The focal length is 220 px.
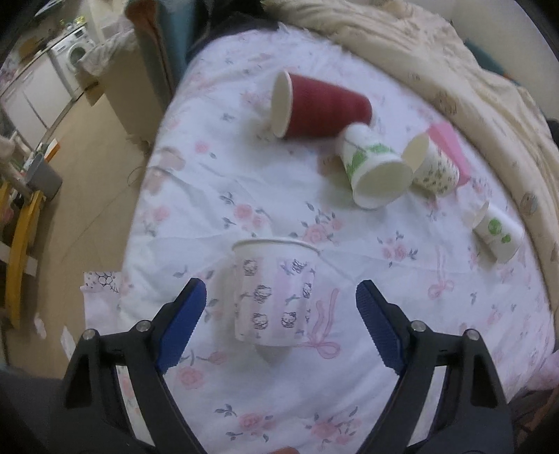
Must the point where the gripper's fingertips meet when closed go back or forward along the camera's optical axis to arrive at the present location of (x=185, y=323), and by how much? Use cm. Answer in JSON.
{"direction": "back", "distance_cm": 4.6}

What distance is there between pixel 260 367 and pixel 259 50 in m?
0.546

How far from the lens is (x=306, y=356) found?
0.523ft

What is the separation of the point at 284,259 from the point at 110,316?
56.9 cm

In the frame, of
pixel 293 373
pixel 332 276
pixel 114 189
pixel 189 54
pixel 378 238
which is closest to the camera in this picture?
pixel 293 373

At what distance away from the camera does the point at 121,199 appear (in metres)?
0.741

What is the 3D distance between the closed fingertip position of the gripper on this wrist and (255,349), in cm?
7.9

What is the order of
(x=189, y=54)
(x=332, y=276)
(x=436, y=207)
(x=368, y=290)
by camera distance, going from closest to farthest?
(x=368, y=290)
(x=332, y=276)
(x=436, y=207)
(x=189, y=54)

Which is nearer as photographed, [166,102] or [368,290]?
[368,290]

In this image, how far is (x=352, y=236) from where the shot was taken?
0.698ft

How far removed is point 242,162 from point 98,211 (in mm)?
920

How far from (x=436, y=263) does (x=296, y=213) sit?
183mm

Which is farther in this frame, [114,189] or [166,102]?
[114,189]

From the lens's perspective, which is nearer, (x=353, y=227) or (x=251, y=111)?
(x=353, y=227)

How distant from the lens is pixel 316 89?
0.205 metres

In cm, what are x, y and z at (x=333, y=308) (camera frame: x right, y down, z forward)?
(4.8, 7.7, 18.0)

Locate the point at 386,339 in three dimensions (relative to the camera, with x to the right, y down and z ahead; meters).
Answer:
(0.044, 0.047, 0.071)

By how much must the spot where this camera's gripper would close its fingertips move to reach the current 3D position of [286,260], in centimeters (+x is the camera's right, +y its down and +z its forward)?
(0.4, -1.2, 0.5)

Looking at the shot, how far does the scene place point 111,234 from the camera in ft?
2.237

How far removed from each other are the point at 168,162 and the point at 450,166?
1.131ft

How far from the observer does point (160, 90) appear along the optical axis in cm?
32.9

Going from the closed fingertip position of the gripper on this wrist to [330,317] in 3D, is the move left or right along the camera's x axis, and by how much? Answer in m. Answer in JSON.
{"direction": "right", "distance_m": 0.045}

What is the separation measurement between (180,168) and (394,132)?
0.323m

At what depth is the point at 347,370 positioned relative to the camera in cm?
15.6

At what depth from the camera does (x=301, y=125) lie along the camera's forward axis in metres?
0.222

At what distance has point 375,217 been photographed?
224 mm

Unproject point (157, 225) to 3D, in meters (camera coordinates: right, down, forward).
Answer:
(-0.119, 0.002, 0.184)
